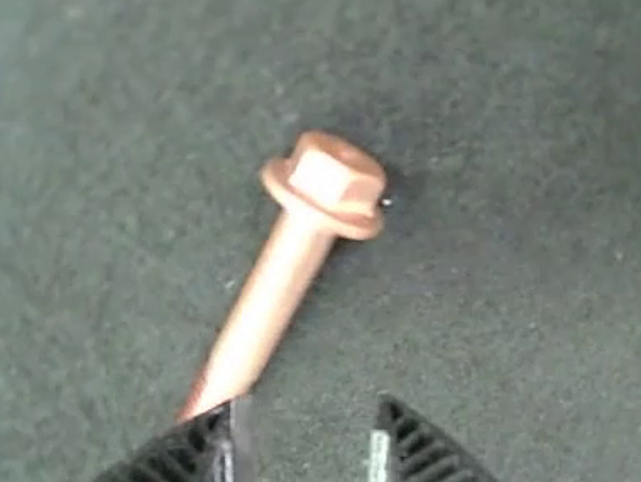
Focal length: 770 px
viewer distance to pixel (352, 144): 130 millimetres.
pixel (499, 134) depth: 130 millimetres.
measured depth of pixel (526, 73): 126 millimetres.
